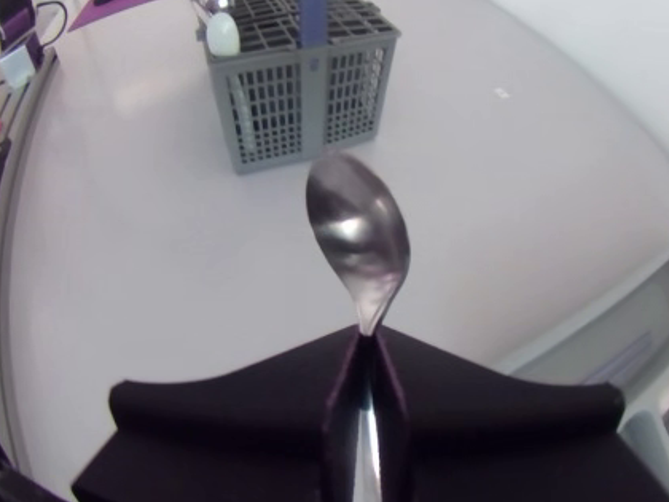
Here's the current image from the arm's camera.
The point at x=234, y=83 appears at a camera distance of 23.4 cm.
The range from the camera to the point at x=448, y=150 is 34.4 cm.
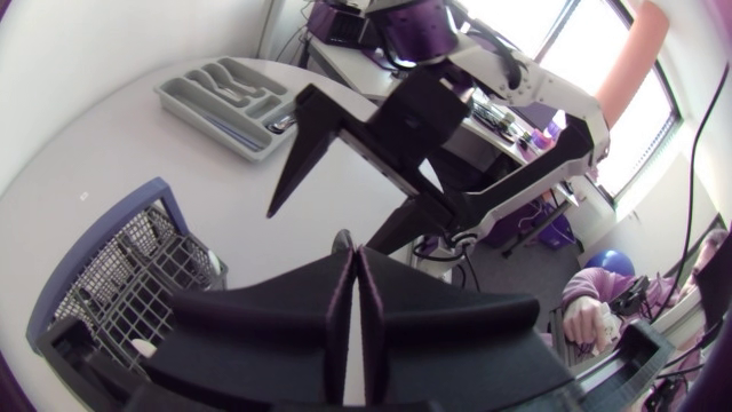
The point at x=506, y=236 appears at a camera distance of 166.5 cm.
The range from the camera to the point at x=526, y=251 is 196.1 cm.
